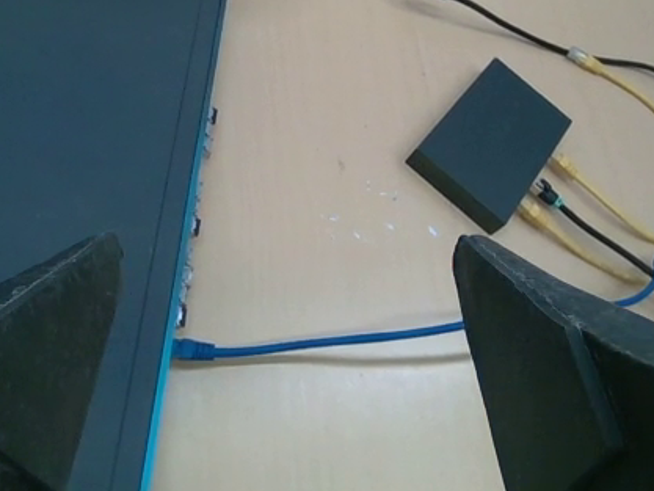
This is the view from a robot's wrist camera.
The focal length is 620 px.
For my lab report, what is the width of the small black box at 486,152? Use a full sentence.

The real width of the small black box at 486,152 is roughly 3.8 inches.

